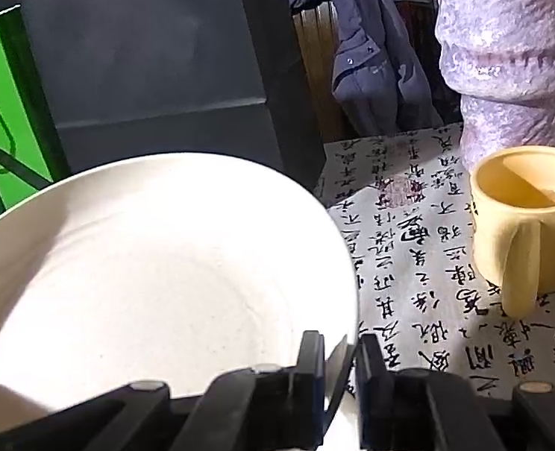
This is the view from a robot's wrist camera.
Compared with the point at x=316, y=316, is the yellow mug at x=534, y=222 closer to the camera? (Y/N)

N

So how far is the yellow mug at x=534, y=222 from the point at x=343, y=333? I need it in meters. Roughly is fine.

roughly 0.25 m

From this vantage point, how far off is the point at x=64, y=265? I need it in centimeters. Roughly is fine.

roughly 23 cm

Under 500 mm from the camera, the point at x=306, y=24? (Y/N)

N

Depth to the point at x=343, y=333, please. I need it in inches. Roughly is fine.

roughly 6 in

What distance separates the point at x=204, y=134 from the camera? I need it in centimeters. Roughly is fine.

roughly 52 cm

